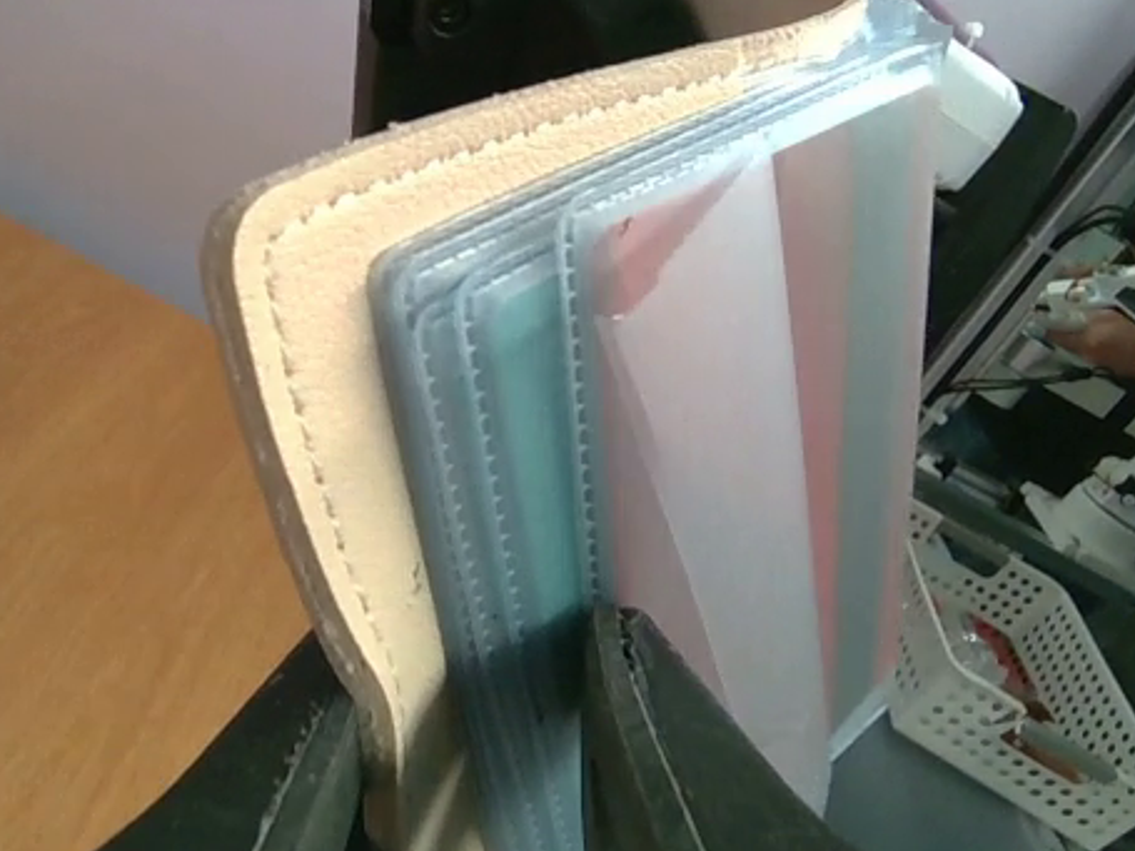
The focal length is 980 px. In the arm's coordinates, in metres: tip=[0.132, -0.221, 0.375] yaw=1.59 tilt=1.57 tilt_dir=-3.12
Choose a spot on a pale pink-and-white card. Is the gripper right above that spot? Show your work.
Pale pink-and-white card: at (784, 425)
Where the gripper would land: below the picture
Offset right in the picture ≈ 0.030 m
Offset up in the picture ≈ 0.031 m
Picture right, in the arm's axes = (cos(yaw), sin(yaw)) = (cos(1.59), sin(1.59)) = (-0.019, 1.000)
Picture up, in the arm's axes = (-sin(yaw), cos(yaw)) = (-1.000, -0.019)
Move = offset right × picture right + offset up × picture up = 0.030 × (-0.019, 1.000) + 0.031 × (-1.000, -0.019) = (-0.032, 0.029) m
Goal = tip + move = (0.132, -0.221) + (-0.032, 0.029) = (0.100, -0.192) m
Length of the move = √((-0.032)² + 0.029²) = 0.043 m
Lined up (within 0.02 m)? 0.043 ≥ 0.02, so no
